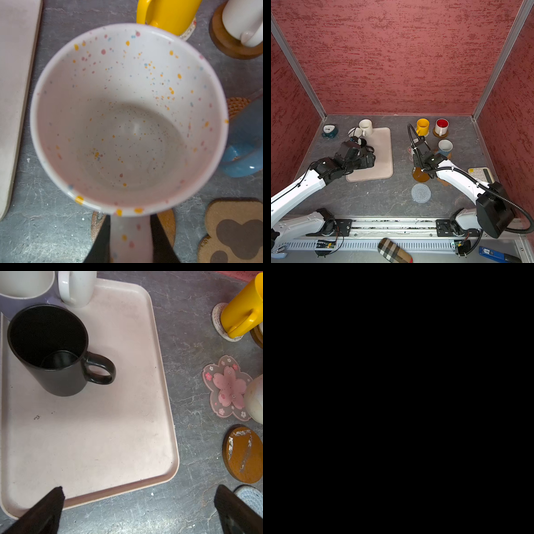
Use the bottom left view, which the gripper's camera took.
Prompt: If the gripper moves 6 centimetres in the direction it points, is it still short of the smooth beige tray at column 87, row 437, or not? (Y/N)
Response: Y

Prompt: What's the camera's distance to the petal-shaped pink flower coaster at column 228, row 387, in cm?
Response: approx. 36.7 centimetres

Prompt: How far in front of the tool tip does the black mug at column 47, row 349 sit along the tool axis, ignoring sideways offset, in cm?
Response: approx. 19.8 centimetres

Prompt: alignment move for the black mug at column 47, row 349, in cm?
Response: left 14.3 centimetres and up 5.4 centimetres

Prompt: How far do I shift left or right to line up with the smooth beige tray at column 87, row 437, in cm?
Response: left 8.2 centimetres

Prompt: distance left right from fingers to the petal-shaped pink flower coaster at column 228, row 387, in cm?
Response: right 21.5 centimetres

